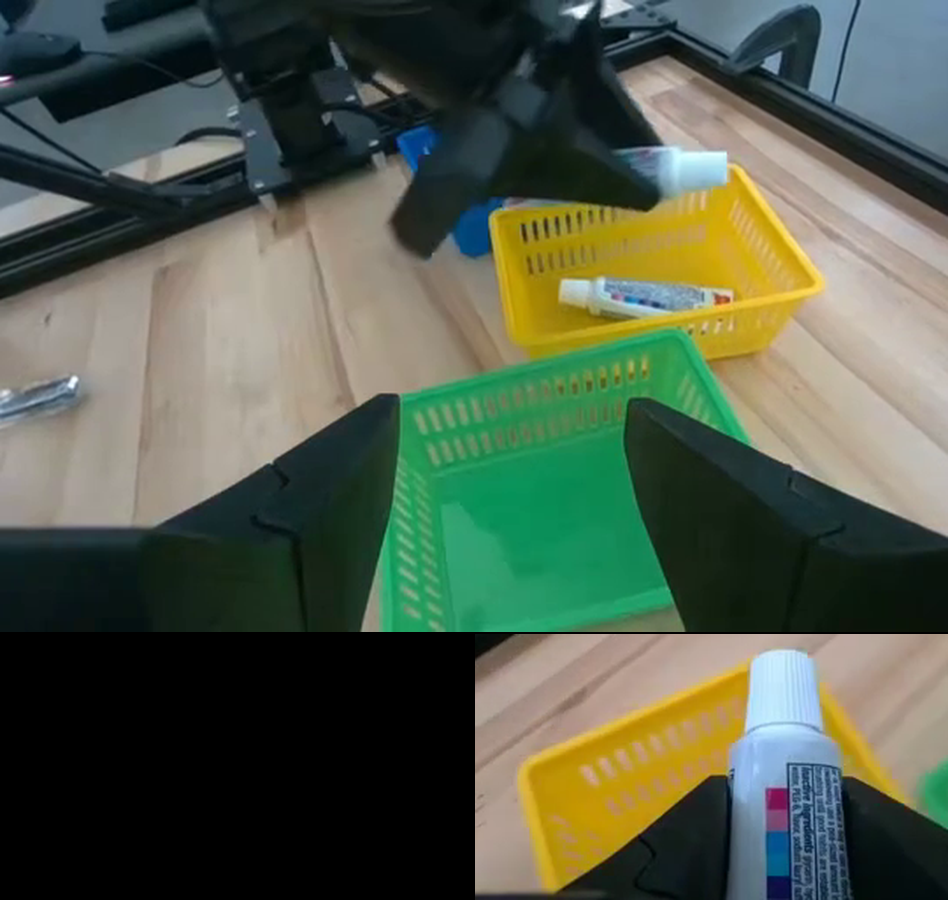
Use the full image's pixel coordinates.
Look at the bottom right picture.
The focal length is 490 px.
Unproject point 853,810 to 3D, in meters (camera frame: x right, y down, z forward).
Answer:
(0.026, 0.008, 0.090)

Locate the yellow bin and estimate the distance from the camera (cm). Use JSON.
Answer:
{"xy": [623, 792], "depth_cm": 20.5}

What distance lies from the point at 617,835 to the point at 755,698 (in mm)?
128

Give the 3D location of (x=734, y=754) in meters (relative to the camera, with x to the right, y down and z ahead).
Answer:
(0.005, -0.003, 0.102)

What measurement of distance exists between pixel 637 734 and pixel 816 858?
0.114 m

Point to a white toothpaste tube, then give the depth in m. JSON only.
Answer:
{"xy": [790, 835], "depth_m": 0.089}

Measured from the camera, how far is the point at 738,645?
0.260 meters

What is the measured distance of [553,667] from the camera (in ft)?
0.887

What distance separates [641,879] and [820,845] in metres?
0.037

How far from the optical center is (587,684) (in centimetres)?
26.2

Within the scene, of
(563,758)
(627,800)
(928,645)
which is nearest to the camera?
(563,758)

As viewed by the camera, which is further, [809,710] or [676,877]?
[809,710]

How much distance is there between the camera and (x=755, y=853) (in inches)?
3.58

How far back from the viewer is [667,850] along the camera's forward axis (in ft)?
0.240

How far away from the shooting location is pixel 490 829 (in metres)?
0.234

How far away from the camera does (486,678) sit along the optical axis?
273 mm

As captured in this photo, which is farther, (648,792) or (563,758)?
(648,792)

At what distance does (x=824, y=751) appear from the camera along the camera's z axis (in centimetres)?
9.6

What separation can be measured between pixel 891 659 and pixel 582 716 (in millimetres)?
162
